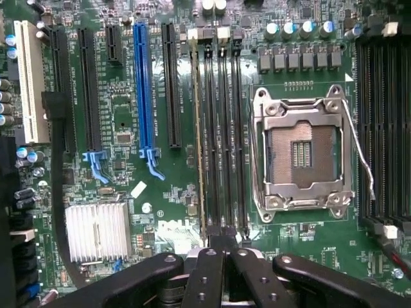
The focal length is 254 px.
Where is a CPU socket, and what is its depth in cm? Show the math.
Location: (301, 154)
Edge pixels: (298, 98), (304, 209)
Apparent size = √((304 − 298)² + (209 − 98)²) = 111 px
Physical size ≈ 8.3 cm
Distance = focal length × physical size / apparent size = 254 × 8.3 / 111 = 19.0 cm
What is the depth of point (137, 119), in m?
0.19
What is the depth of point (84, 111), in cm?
18.7
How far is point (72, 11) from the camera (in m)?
0.19
